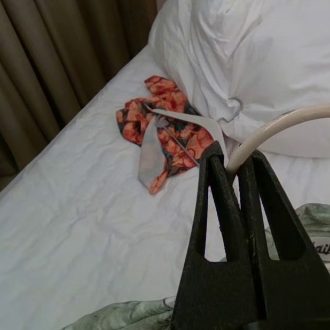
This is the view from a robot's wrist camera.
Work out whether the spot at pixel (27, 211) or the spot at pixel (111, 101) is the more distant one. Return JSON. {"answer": "spot at pixel (111, 101)"}
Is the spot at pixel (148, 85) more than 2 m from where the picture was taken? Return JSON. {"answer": false}
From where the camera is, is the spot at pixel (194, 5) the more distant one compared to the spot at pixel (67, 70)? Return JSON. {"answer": false}
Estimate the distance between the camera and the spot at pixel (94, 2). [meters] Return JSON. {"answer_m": 1.93}
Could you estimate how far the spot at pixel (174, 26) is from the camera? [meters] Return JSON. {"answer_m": 1.24}
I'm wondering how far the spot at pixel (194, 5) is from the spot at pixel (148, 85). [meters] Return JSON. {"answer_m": 0.32}
